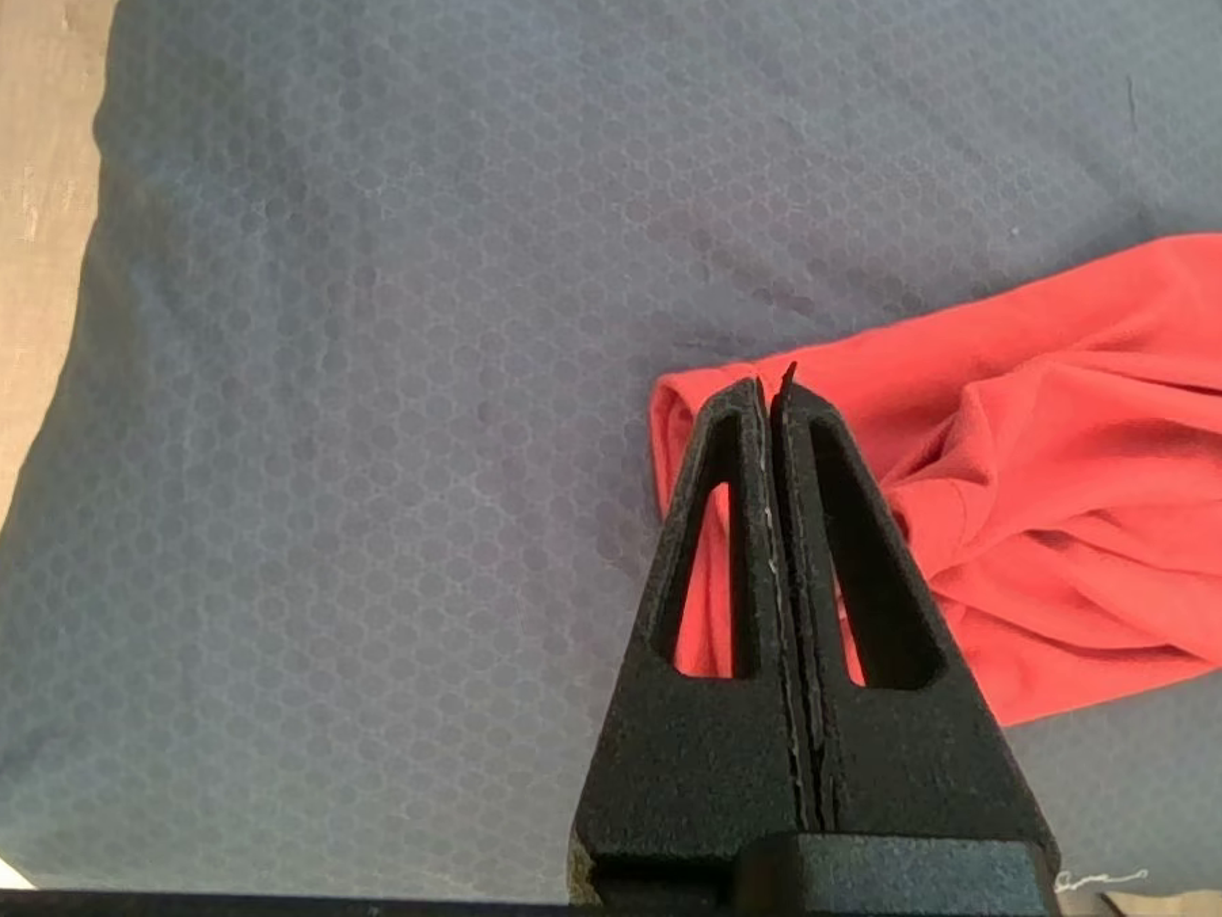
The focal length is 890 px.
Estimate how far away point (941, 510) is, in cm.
20.1
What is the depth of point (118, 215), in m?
0.23
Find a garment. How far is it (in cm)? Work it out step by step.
Location: (1191, 440)
Edges: (1100, 261), (1121, 694)
Size in the image = √((1121 - 1100)² + (694 - 261)²) = 434 px
Physical size ≈ 13.3 cm
Distance = focal length × physical size / size in the image = 890 × 13.3 / 434 = 27.3 cm
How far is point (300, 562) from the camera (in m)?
0.22
